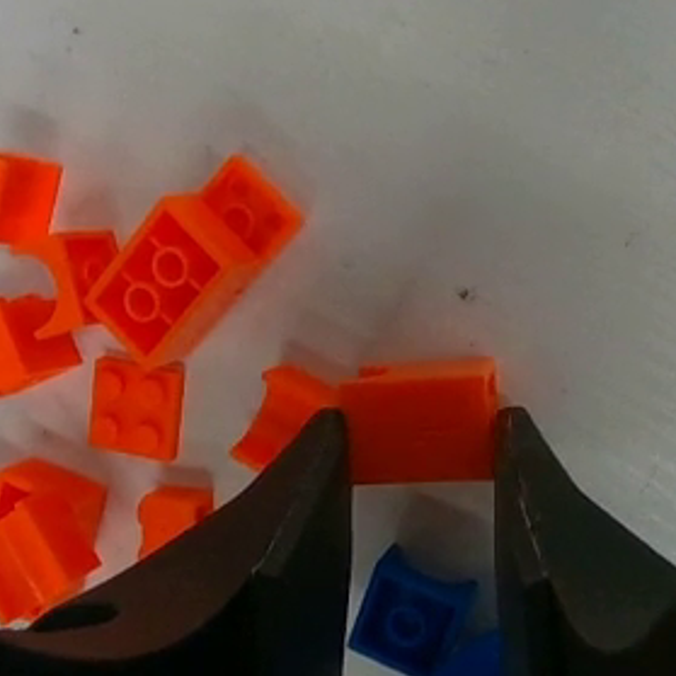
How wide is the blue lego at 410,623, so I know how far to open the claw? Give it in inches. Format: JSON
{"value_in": 0.6}
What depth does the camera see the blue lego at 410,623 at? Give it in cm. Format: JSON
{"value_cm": 15.4}
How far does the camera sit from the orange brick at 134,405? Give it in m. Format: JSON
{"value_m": 0.164}
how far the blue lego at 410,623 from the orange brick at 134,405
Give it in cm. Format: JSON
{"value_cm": 6.0}
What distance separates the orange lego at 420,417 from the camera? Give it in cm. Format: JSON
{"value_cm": 14.1}
